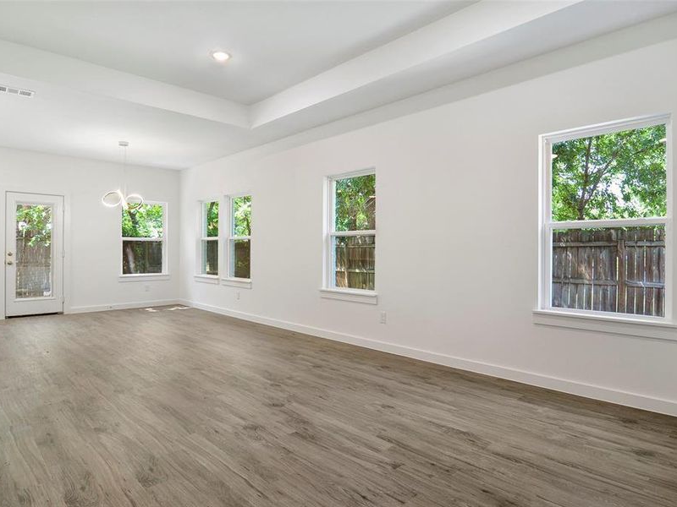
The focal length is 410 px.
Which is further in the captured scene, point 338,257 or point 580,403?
point 338,257

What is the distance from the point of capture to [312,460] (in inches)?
88.0

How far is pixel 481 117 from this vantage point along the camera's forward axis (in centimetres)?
389

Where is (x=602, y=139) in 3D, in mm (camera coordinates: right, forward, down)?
(2104, 3336, -917)

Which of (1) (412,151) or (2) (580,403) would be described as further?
(1) (412,151)

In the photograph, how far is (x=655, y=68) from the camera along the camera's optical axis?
298 centimetres

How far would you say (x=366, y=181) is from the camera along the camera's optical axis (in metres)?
5.06

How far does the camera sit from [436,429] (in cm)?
264

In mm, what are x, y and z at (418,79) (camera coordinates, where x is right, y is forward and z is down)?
(762, 3960, -1670)

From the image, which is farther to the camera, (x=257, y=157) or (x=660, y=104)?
(x=257, y=157)

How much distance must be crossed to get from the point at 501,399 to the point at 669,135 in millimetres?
2250

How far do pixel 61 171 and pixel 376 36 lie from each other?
247 inches

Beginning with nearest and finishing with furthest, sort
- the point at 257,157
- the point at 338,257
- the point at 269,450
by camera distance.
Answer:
the point at 269,450 → the point at 338,257 → the point at 257,157

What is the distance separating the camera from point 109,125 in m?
5.38

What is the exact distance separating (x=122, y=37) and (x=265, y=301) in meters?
3.89

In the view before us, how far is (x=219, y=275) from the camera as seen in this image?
291 inches

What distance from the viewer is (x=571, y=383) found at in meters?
3.31

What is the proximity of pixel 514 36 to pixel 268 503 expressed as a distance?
3.50 metres

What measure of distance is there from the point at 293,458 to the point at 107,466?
968 mm

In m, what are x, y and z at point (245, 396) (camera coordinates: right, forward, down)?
(-0.72, 3.20, 1.12)

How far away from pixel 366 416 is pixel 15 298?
6.75 meters

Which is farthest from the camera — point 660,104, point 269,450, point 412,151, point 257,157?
point 257,157

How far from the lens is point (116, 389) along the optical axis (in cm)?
332
